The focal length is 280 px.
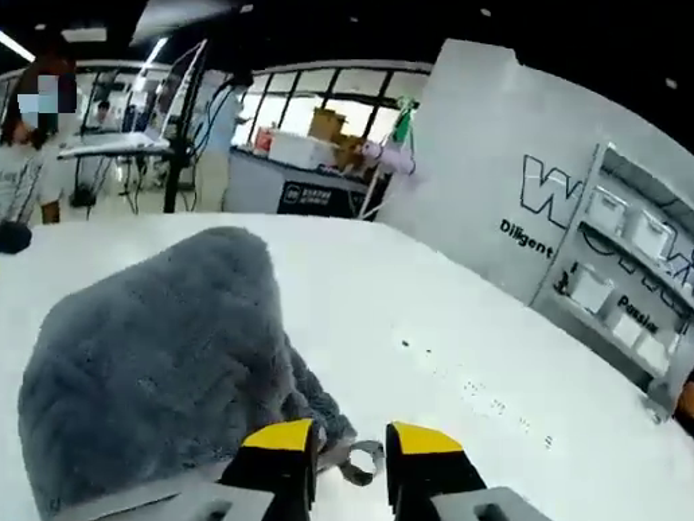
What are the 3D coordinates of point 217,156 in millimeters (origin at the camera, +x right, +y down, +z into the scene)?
(-1242, -1021, 2406)

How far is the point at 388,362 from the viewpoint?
1.009 ft

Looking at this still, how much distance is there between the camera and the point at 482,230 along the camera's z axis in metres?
2.49

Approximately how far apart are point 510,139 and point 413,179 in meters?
1.08

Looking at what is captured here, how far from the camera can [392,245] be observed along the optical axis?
0.81 meters

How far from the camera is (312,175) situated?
2.14 m

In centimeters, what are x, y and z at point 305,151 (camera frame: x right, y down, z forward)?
(-31.0, -83.1, 202.9)

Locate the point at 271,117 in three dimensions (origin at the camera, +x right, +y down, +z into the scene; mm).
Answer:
(-1425, -2715, 4743)

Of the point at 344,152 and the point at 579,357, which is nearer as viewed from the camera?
the point at 579,357

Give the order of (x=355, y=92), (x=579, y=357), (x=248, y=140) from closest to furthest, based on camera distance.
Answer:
1. (x=579, y=357)
2. (x=355, y=92)
3. (x=248, y=140)

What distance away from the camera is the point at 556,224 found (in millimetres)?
2103

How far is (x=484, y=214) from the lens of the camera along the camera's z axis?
8.055ft

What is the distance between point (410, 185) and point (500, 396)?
8.698 feet

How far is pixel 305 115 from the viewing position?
14.134 feet

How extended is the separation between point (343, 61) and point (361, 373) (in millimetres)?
4735

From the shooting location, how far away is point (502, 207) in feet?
7.77

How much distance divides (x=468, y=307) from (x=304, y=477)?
57.0 centimetres

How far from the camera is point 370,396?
0.25 m

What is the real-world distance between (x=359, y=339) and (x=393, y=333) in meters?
0.06

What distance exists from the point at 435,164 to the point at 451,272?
7.067ft

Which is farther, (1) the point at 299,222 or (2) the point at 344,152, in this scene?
(2) the point at 344,152

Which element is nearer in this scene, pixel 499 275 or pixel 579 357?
pixel 579 357

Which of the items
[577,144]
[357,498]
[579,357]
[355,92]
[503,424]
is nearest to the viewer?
[357,498]
